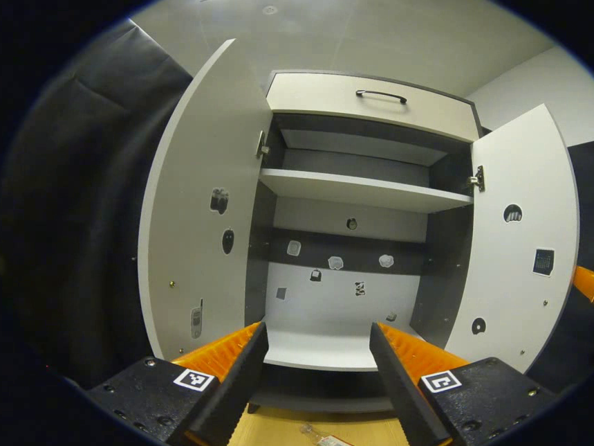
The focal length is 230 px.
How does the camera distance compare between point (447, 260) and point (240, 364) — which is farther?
point (447, 260)

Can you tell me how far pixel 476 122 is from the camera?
36.7cm

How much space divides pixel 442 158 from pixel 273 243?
1.931 feet

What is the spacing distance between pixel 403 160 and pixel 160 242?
681 mm

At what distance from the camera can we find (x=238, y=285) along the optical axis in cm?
36.6

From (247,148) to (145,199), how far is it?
0.226 meters

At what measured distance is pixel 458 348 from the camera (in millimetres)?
282

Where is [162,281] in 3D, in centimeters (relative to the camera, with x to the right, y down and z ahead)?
(-12.6, 5.9, 17.1)

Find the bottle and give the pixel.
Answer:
(328, 442)

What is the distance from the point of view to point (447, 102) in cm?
37.7

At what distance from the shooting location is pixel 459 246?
0.409 m

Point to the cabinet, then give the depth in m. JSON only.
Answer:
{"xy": [357, 100], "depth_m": 0.404}

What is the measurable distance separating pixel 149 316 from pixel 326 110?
487mm

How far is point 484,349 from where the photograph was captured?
21.2 centimetres

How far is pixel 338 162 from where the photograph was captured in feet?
2.165

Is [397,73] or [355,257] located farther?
[397,73]

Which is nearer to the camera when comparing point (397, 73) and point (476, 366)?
point (476, 366)

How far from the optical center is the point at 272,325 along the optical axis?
1.881 feet

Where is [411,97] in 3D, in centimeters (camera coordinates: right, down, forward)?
(25.5, -33.8, 38.9)
